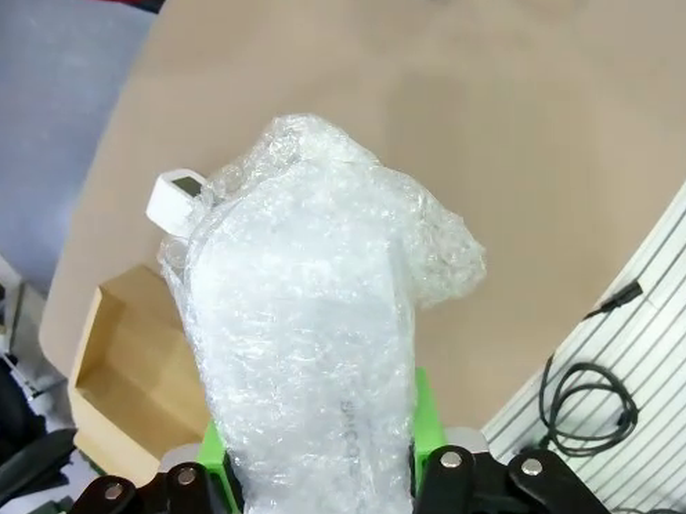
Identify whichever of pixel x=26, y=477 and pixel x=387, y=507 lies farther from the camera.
pixel x=26, y=477
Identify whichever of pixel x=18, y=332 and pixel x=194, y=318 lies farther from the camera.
pixel x=18, y=332
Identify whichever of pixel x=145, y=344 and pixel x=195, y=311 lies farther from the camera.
pixel x=145, y=344
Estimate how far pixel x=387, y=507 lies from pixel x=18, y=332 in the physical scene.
~251.3cm
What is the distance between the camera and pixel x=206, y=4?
~51.4cm
